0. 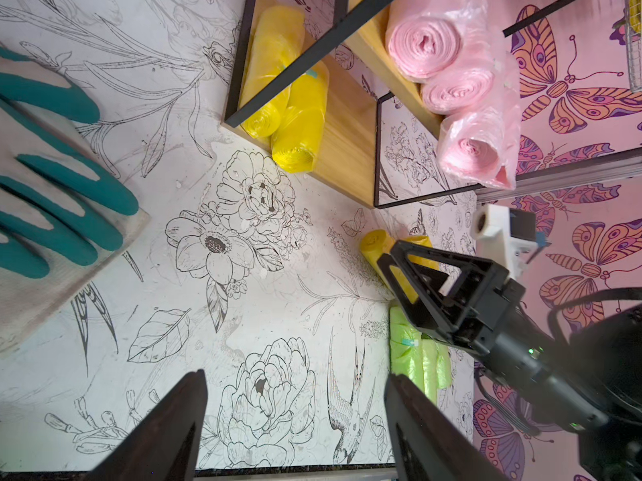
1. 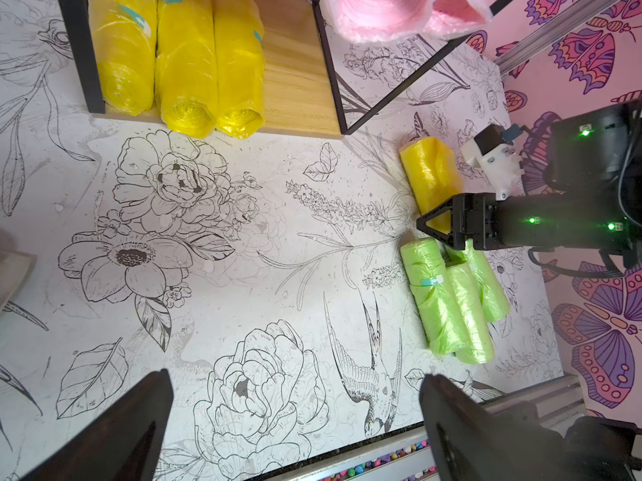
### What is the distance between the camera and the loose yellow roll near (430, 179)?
I'd say 419mm.

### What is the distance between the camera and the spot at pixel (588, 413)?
Roughly 617mm.

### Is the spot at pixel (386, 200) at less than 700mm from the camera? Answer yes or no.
Yes

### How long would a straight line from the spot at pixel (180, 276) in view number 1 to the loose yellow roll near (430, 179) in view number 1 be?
roughly 363mm

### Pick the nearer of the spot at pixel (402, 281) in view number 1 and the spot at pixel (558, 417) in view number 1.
Closer: the spot at pixel (402, 281) in view number 1

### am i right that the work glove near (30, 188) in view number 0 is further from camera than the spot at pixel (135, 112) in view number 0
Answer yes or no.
No

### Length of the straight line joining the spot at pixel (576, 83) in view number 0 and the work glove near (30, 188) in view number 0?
I'd say 912mm.

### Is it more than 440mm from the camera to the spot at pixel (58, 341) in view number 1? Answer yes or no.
No

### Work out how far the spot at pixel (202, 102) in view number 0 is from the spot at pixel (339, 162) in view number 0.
It comes to 210mm.

